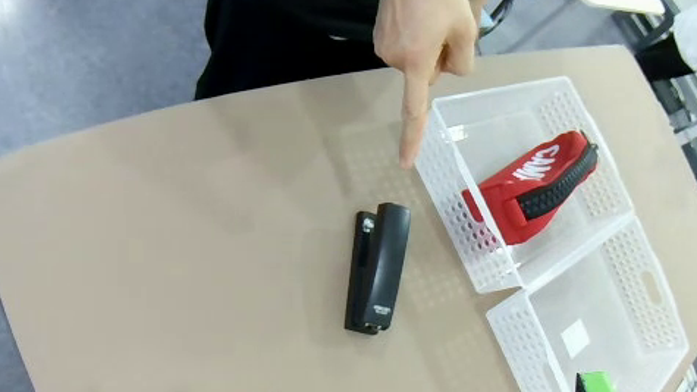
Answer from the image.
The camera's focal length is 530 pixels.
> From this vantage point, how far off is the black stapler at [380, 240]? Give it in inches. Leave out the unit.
18.5
